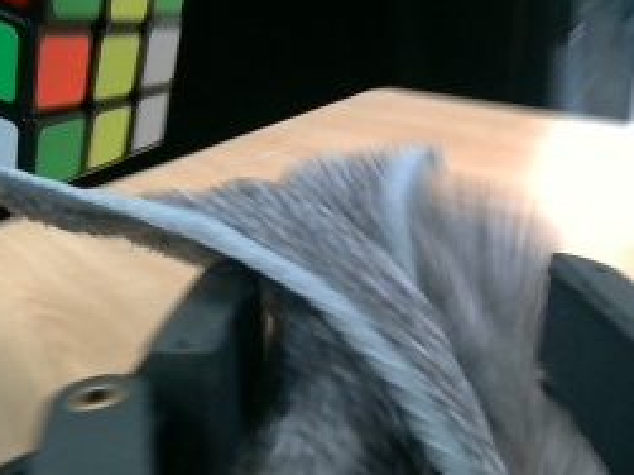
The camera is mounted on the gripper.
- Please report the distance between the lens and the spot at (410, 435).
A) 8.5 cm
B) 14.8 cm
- A
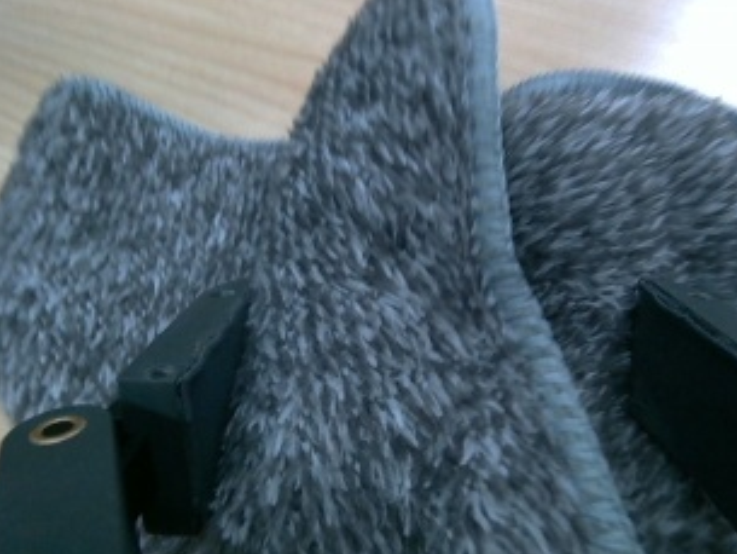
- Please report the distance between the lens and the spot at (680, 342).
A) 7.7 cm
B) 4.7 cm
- A
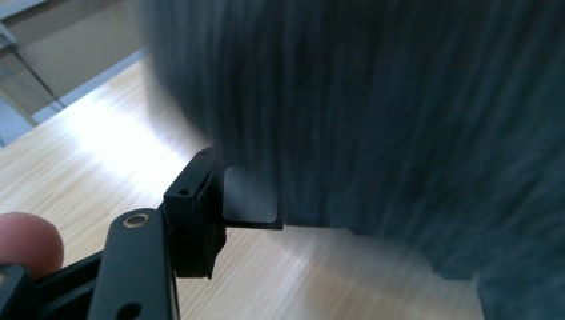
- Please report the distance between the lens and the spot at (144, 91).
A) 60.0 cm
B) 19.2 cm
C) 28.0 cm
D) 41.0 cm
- D
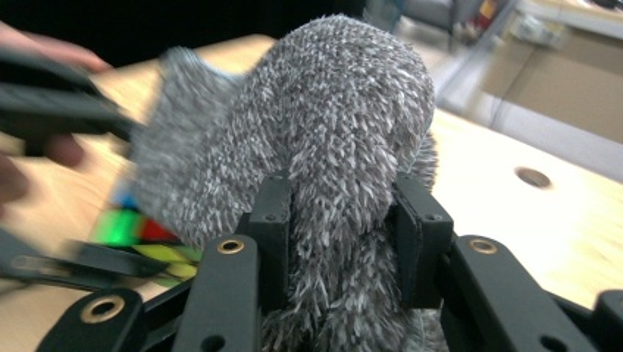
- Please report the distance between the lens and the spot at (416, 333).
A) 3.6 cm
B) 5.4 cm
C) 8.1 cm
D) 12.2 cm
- C
